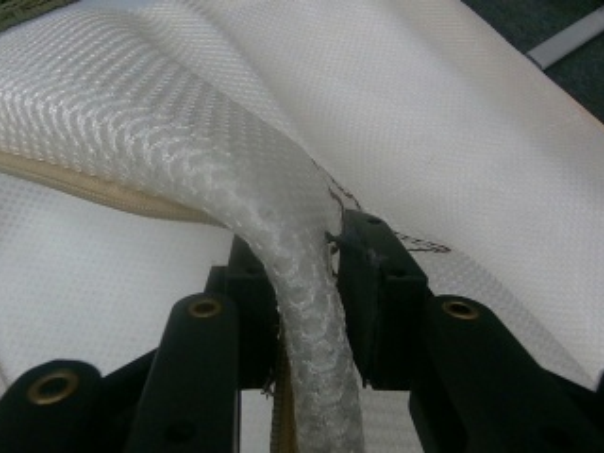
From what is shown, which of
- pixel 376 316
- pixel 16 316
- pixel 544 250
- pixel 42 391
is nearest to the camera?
pixel 42 391

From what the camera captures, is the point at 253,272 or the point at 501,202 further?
the point at 501,202

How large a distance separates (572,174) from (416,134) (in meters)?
0.10

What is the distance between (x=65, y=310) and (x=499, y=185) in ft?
0.85

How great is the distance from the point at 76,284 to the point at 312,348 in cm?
16.4

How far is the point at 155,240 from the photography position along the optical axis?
0.699 feet

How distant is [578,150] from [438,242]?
128 millimetres

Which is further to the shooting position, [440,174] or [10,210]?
[440,174]

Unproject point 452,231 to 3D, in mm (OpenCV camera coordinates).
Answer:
(88, 3, 251)

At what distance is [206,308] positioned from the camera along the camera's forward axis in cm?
7.4

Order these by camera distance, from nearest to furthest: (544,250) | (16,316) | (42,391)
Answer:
(42,391)
(16,316)
(544,250)

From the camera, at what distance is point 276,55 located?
0.28 metres

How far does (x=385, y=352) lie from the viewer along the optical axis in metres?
0.08

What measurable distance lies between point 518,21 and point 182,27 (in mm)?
1356

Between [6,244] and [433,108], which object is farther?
[433,108]

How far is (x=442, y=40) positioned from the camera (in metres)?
0.31

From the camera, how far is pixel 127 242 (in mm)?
210

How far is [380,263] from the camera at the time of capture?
3.18 inches

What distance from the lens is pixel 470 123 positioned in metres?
0.28

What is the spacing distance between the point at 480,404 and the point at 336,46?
279 millimetres

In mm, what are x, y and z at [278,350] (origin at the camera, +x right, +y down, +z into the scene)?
(-5, 25, 83)

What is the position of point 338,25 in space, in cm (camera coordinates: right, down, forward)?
(2.6, -14.5, 29.7)

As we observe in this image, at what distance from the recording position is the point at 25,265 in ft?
0.64
